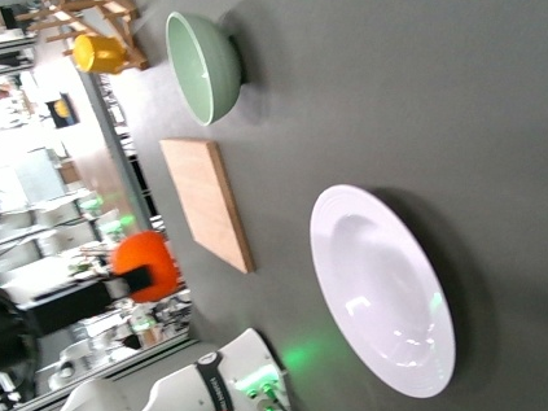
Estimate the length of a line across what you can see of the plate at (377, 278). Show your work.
Real size ≈ 21.3 cm
Opposite edges: (330, 188), (433, 394)
Size in the image = √((433 - 330)² + (394 - 188)²) = 230 px
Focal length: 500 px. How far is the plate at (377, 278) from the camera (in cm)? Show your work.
Depth = focal length · real size / size in the image = 500 · 21.3 / 230 = 46.3 cm
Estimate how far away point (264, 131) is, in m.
0.631
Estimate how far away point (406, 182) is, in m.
0.425
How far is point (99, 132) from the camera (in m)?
2.127
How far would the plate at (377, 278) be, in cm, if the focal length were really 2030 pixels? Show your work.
Depth = focal length · real size / size in the image = 2030 · 21.3 / 230 = 188.0 cm
